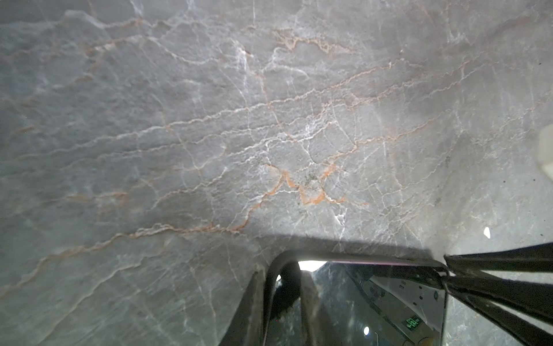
Q1. Tell me the distance from the viewpoint to point 252,26.
A1. 10.0 centimetres or so.

Q2. From this vantage point, how far off is point 367,157?
A2. Roughly 12.9 centimetres.

Q3. Are the camera and point 79,273 separated by more than 3 centimetres?
A3. Yes

